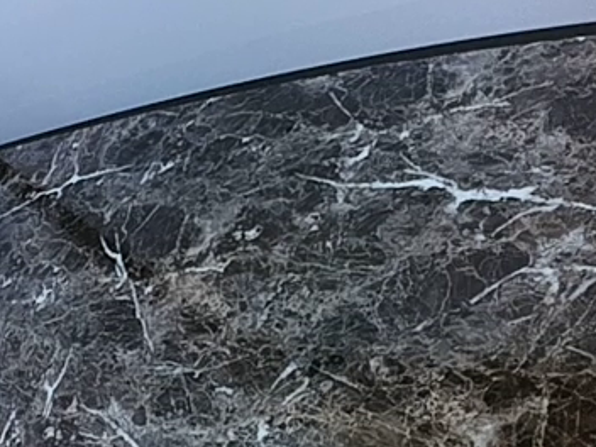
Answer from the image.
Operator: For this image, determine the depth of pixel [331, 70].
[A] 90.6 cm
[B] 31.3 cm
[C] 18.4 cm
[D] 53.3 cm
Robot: D
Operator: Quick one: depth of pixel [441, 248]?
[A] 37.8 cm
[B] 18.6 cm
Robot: A
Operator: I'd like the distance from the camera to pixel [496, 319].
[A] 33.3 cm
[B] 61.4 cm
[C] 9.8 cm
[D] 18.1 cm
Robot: A
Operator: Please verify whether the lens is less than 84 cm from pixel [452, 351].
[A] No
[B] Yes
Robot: B
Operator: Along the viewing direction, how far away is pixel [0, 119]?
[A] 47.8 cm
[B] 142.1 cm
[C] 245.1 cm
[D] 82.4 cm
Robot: D
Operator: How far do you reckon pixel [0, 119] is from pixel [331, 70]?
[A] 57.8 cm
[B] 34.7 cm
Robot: A
